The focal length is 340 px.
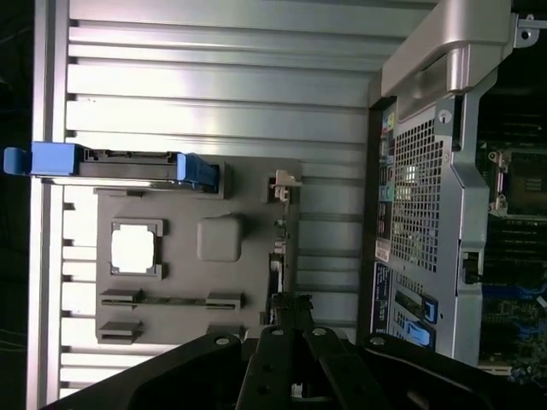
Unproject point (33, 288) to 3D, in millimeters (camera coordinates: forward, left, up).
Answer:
(370, 266, -88)

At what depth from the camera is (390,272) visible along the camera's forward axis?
1.181ft

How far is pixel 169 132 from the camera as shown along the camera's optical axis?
369 mm

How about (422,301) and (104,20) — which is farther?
(104,20)

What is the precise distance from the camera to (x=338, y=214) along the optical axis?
373 millimetres

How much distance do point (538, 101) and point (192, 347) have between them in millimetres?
426

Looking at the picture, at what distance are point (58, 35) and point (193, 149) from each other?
0.639 feet

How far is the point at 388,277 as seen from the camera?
36.0 cm

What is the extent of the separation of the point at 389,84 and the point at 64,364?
1.481 ft

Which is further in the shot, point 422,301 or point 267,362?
point 422,301

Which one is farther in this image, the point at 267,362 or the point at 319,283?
the point at 319,283

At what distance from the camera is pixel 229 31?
0.366 m

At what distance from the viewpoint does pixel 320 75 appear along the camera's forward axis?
36.8cm

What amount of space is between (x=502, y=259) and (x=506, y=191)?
72mm

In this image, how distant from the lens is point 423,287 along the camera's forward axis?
0.251 m

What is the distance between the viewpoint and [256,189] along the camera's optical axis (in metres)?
0.366

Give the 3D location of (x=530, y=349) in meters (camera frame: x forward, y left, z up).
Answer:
(0.362, -0.280, -0.153)

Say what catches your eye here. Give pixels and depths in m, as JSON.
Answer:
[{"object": "gpu", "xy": [276, 256], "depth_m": 0.306}]
